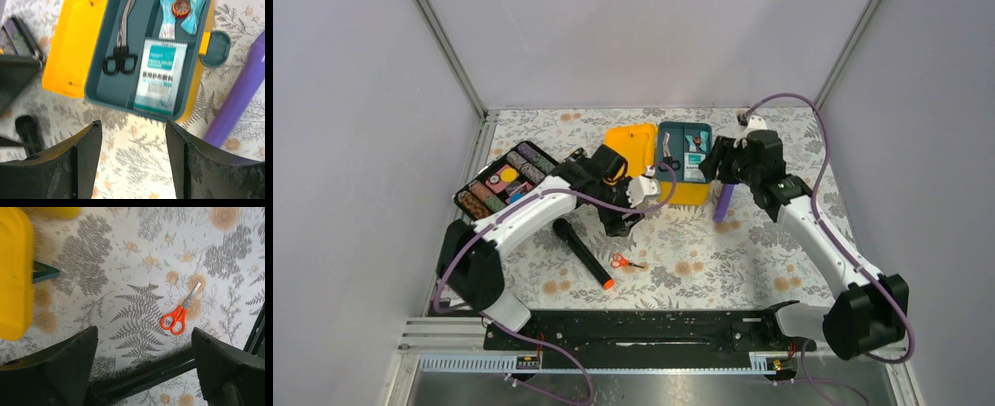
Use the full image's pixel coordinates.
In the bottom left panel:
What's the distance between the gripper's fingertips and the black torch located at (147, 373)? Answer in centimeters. 15.9
